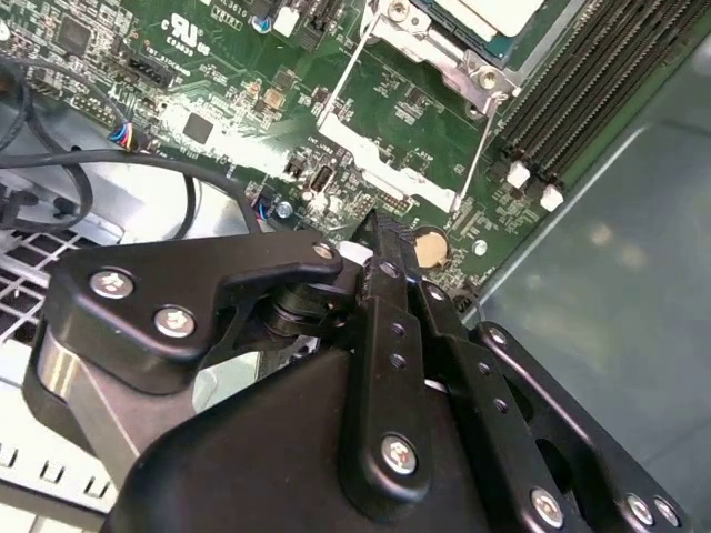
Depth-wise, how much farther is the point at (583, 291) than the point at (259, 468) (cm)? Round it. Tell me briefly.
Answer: The point at (583, 291) sits 15 cm further back.
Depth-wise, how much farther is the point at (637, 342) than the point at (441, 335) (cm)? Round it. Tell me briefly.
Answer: The point at (637, 342) sits 14 cm further back.
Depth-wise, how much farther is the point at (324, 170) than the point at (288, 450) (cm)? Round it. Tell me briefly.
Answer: The point at (324, 170) sits 13 cm further back.
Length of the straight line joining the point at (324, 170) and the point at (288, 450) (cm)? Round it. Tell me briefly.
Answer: The distance is about 15 cm.
